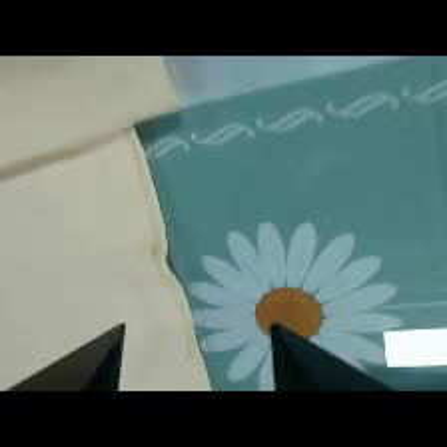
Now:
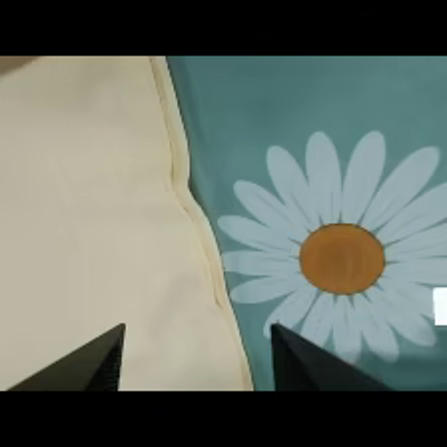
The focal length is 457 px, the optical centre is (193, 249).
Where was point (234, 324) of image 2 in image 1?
[203, 367]
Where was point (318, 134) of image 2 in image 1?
[266, 223]
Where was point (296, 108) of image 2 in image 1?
[249, 203]
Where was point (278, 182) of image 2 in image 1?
[237, 257]
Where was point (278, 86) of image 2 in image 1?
[235, 187]
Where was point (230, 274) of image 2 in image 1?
[199, 328]
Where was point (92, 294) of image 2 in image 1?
hidden
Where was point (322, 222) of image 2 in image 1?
[272, 286]
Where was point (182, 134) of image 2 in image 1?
[160, 219]
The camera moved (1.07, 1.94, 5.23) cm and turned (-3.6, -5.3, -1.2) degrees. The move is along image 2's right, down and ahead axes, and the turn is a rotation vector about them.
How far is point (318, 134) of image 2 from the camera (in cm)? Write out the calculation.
In image 1: (266, 223)
Lens distortion: small
Corrected for the turn = (266, 223) rotated by (3.6, 5.3, 1.2) degrees = (312, 195)
Shift in y = 195 - 134 = 61 px
Pixels from centre = 195 - 249 = -54 px
Depth = (focal length * move down - pixels from centre * move ahead) / shift = (457 * 1.94 - (-54) * 5.23) / 61 = (886.58 - (-282.42)) / 61 = 1169 / 61 = 19.2 cm
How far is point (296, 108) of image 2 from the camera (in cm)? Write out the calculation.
In image 1: (249, 203)
Lens distortion: small
Corrected for the turn = (249, 203) rotated by (3.6, 5.3, 1.2) degrees = (294, 174)
Shift in y = 174 - 108 = 66 px
Pixels from centre = 174 - 249 = -75 px
Depth = (focal length * move down - pixels from centre * move ahead) / shift = (457 * 1.94 - (-75) * 5.23) / 66 = (886.58 - (-392.25)) / 66 = 1278.83 / 66 = 19.4 cm
